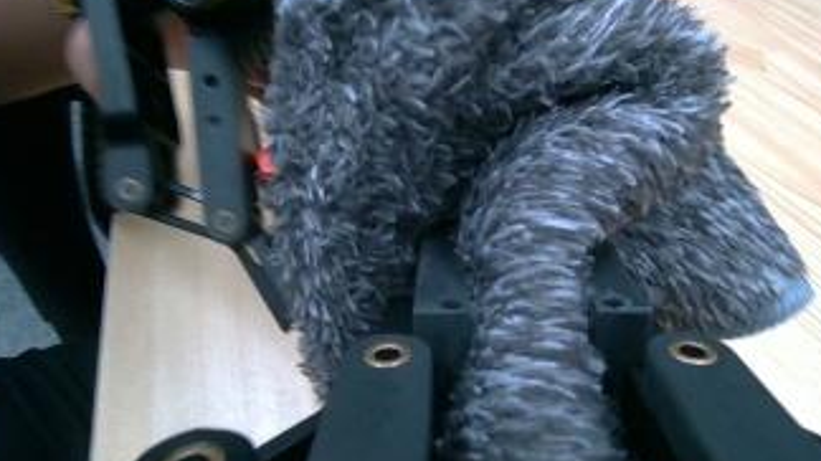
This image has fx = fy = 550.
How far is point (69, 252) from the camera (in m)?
0.47
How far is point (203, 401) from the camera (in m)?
0.22
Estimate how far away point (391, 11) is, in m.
0.08
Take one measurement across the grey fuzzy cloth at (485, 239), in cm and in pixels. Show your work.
True size: about 7.9 cm
Edge pixels: (291, 310), (724, 152)
Size in the image = sqrt((724 - 291)^2 + (310 - 152)^2) = 461 px
